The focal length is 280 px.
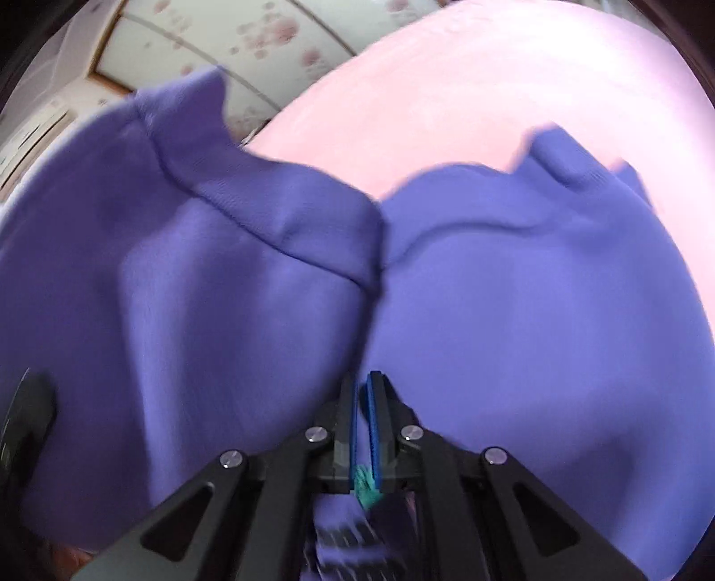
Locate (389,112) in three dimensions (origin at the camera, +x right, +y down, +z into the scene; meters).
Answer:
(0.044, -0.283, 0.324)

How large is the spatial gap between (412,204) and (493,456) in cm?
13.6

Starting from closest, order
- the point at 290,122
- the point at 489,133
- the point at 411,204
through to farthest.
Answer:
1. the point at 411,204
2. the point at 489,133
3. the point at 290,122

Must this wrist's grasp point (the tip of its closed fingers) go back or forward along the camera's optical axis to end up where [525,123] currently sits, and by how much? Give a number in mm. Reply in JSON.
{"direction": "forward", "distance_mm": 35}

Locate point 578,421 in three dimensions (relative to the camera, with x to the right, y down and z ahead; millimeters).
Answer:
(93, 48, 80)

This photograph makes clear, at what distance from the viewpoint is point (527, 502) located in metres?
0.048

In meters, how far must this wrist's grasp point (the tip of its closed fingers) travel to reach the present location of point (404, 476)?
0.066

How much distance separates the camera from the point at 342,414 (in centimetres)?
9.1

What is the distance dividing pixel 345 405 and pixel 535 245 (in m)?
0.117

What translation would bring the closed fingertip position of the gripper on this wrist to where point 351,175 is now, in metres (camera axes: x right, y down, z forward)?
(-0.011, -0.197, 0.180)

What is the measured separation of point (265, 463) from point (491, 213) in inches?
5.87

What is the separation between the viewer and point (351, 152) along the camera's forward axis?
339mm

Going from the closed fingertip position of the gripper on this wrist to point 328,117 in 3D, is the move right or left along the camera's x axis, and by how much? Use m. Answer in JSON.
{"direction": "left", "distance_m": 0.072}

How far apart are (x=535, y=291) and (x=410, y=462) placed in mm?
95

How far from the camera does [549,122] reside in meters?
0.147

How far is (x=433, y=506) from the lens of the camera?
0.048 metres

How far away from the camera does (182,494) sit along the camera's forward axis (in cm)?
4.7

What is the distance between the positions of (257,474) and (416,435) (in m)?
0.049

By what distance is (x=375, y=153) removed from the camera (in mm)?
293

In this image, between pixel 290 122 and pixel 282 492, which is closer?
pixel 282 492

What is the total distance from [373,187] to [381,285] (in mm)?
164

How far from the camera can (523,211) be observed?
0.120 metres

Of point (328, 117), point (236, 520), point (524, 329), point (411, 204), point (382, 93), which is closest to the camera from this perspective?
point (236, 520)

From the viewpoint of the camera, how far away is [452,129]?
0.219 metres

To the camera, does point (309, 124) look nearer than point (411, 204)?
No

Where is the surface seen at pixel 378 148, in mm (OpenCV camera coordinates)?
(24, -194, 295)

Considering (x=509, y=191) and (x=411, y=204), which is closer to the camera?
(x=509, y=191)
